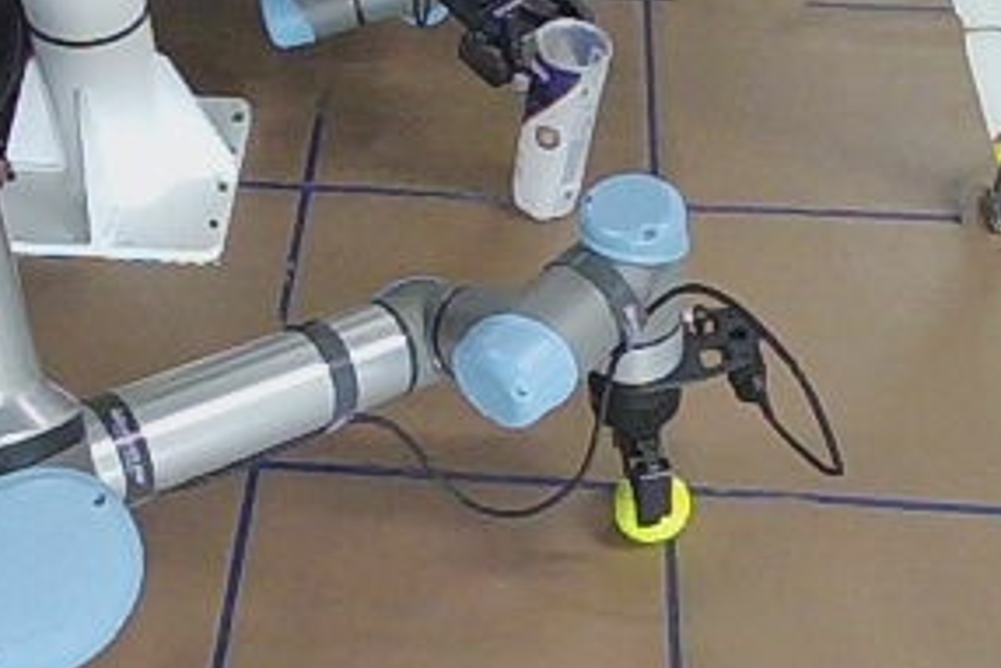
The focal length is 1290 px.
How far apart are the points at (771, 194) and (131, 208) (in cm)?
72.2
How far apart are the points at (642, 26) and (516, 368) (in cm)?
98.5
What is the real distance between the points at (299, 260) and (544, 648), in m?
0.541
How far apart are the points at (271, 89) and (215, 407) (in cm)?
84.7
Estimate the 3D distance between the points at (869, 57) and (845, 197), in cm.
27.0
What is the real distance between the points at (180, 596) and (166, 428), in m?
0.352
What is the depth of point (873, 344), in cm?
135.1
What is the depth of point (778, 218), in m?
1.454
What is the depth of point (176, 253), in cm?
140.7
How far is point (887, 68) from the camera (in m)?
1.624
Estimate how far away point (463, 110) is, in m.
1.564
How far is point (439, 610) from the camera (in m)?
1.163
